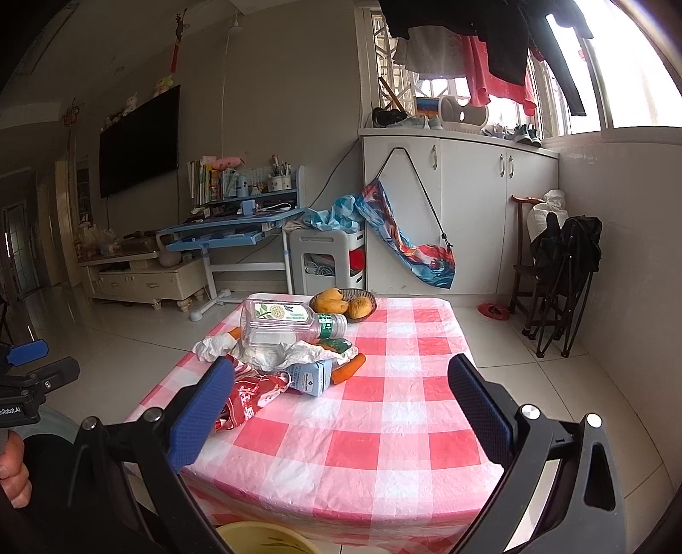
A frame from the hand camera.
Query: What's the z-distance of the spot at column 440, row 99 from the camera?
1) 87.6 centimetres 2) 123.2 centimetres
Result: 2
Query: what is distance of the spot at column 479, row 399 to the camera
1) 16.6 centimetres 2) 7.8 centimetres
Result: 2
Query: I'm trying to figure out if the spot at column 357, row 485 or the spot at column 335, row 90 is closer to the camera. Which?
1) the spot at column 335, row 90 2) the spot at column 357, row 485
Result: 2
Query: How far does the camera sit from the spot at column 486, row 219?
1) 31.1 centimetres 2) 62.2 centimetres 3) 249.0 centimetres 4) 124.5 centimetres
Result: 4
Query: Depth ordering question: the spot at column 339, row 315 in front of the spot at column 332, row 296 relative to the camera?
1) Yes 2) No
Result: 1
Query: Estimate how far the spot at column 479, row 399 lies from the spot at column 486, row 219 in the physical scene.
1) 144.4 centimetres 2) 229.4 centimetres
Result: 1
